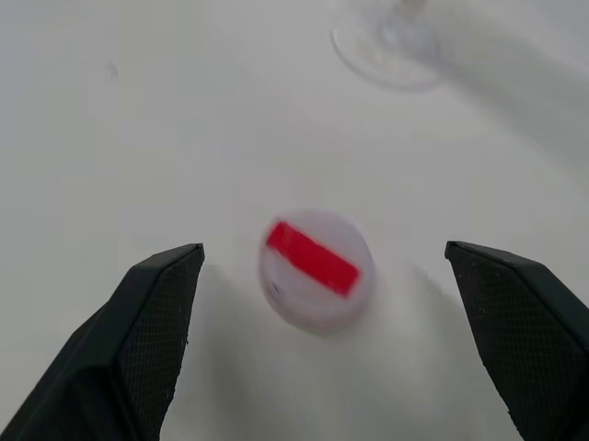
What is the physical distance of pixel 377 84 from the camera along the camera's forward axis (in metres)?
0.185

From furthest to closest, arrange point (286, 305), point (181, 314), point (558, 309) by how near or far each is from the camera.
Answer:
point (286, 305), point (181, 314), point (558, 309)

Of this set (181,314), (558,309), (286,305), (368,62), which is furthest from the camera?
(368,62)

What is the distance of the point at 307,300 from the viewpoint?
105mm

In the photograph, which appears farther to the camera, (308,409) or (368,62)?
(368,62)

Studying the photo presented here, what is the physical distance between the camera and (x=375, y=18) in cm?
20.4

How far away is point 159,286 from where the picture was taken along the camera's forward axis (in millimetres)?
71

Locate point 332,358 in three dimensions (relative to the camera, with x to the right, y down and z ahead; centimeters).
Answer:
(1.3, 4.0, 10.5)

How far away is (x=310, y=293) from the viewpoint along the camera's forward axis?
10.6 centimetres

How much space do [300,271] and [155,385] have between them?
51 millimetres

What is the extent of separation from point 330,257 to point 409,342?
0.116 feet

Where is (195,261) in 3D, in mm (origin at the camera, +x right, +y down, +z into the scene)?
(-24, 11, 95)

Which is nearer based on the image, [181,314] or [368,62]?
[181,314]

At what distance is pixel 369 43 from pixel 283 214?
0.130 meters

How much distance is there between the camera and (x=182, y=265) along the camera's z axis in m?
0.085

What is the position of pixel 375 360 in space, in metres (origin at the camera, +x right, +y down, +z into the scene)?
(0.025, 0.041, 0.107)

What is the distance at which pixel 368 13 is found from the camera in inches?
8.05

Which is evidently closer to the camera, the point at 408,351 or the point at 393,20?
the point at 408,351

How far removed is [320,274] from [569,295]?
0.059 m

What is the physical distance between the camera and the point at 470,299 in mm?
90

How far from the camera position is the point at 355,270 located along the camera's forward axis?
110 millimetres

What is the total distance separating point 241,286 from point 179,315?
2.8cm

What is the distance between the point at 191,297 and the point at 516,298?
0.072 metres
